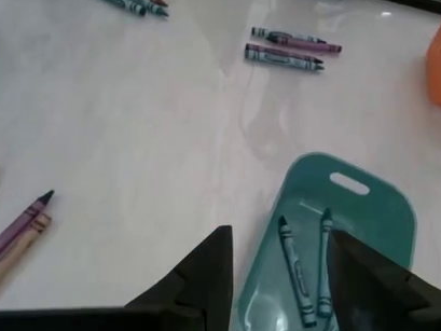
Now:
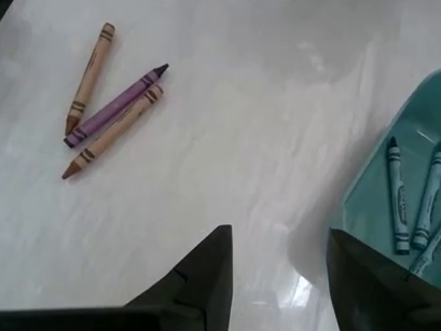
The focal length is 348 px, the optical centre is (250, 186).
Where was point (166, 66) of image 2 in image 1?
[51, 192]
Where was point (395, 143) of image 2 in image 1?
[284, 222]
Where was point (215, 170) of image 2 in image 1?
[115, 287]
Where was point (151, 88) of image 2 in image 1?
[37, 218]
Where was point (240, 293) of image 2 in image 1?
out of view
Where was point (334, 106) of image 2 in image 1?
[224, 197]
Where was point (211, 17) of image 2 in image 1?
[94, 136]
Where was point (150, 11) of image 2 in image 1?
[30, 140]
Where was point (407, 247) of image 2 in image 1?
[313, 319]
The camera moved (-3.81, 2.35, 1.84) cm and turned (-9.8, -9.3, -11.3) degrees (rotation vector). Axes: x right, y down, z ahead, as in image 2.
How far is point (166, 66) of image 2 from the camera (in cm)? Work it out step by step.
In image 1: (51, 192)
Lens distortion: small
With the camera's turn undone = (51, 192) rotated by (9.8, 9.3, 11.3) degrees = (125, 102)
Parallax in x = 125 - 166 = -41 px
Pixels from centre = 125 - 250 = -125 px
Depth = (focal length * move right - pixels from centre * move ahead) / parallax = (348 * (-3.81) - (-125) * 1.84) / (-41) = (-1325.88 - (-230)) / (-41) = -1095.88 / (-41) = 26.7 cm
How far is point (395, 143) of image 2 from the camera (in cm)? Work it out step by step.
In image 1: (284, 222)
Lens distortion: small
With the camera's turn undone = (284, 222) rotated by (9.8, 9.3, 11.3) degrees = (340, 175)
Parallax in x = 340 - 395 = -55 px
Pixels from centre = 340 - 250 = 90 px
Depth = (focal length * move right - pixels from centre * move ahead) / parallax = (348 * (-3.81) - 90 * 1.84) / (-55) = (-1325.88 - 165.6) / (-55) = -1491.48 / (-55) = 27.1 cm
